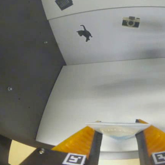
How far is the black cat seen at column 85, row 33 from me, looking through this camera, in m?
about 0.310 metres
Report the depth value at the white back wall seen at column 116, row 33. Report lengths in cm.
about 29.2 centimetres
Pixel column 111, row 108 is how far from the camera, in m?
about 0.228 metres
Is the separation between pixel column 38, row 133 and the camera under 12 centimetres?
no
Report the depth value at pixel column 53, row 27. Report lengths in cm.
about 31.3 centimetres
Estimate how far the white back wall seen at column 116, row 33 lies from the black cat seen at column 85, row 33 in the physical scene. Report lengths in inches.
about 3.2 inches
